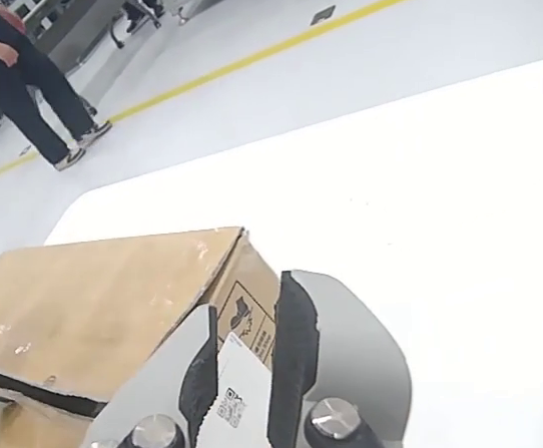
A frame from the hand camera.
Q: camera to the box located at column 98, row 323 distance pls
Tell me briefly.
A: Close to 0.27 meters.
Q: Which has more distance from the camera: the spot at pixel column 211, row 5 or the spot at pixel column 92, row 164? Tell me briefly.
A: The spot at pixel column 211, row 5 is more distant.
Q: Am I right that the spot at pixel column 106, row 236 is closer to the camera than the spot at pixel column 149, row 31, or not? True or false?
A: true
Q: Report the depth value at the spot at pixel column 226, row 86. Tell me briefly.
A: About 2.62 meters from the camera.
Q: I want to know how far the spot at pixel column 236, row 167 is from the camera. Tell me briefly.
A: The depth is 0.67 meters.
